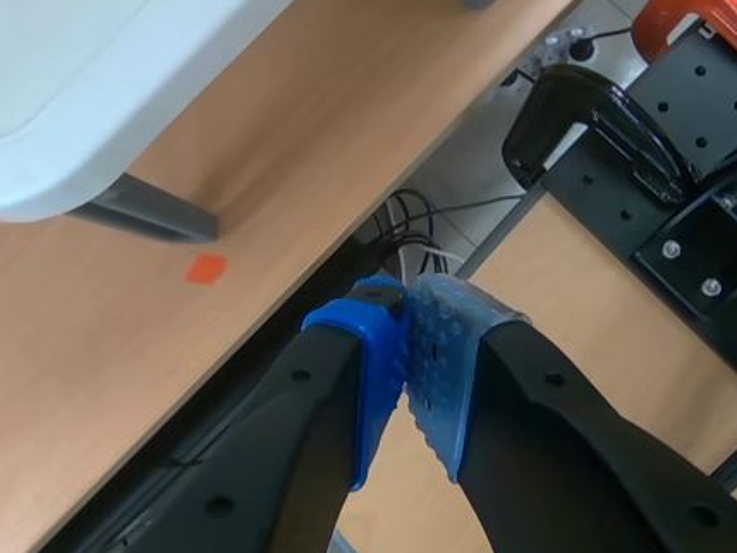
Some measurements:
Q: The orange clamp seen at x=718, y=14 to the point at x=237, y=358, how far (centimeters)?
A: Best guess: 39.7 centimeters.
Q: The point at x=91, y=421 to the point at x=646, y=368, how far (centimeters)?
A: Best guess: 35.6 centimeters.
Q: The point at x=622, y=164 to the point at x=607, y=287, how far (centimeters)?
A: Best guess: 7.3 centimeters.
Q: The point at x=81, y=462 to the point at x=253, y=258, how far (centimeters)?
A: Best guess: 18.1 centimeters.
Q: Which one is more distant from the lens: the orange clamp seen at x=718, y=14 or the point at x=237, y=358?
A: the point at x=237, y=358
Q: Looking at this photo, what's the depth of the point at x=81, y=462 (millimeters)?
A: Roughly 447 millimeters.
